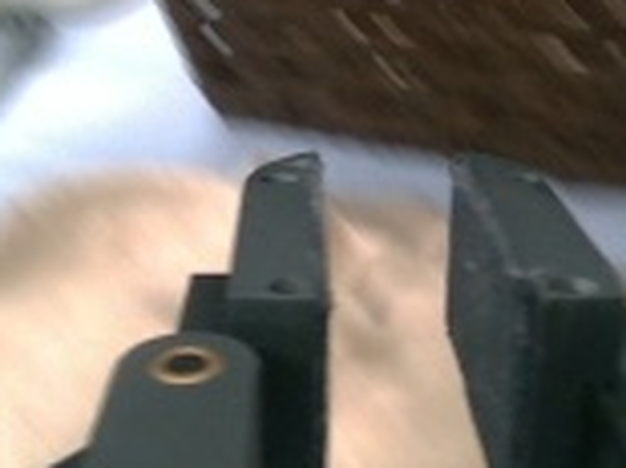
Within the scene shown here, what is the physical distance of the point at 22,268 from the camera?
212 mm

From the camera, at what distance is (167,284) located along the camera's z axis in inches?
8.13

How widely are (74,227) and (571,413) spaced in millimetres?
167

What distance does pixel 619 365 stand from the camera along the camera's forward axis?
0.222 ft

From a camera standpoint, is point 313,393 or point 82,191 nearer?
point 313,393

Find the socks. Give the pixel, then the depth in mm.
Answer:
(90, 284), 213 mm

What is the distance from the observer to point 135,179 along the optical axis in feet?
0.741

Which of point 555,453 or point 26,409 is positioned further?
point 26,409

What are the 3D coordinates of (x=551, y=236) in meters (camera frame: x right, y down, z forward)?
(0.021, 0.000, 0.077)

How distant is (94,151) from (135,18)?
0.074m

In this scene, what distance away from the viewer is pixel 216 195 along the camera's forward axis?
22.2 centimetres

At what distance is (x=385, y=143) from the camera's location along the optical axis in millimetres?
226

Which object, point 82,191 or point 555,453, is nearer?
point 555,453

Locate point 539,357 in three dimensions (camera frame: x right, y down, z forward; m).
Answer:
(0.018, 0.010, 0.070)

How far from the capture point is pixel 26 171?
261mm

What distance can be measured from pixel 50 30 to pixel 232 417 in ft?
0.929

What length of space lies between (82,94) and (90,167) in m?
0.040

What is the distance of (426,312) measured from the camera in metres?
0.187
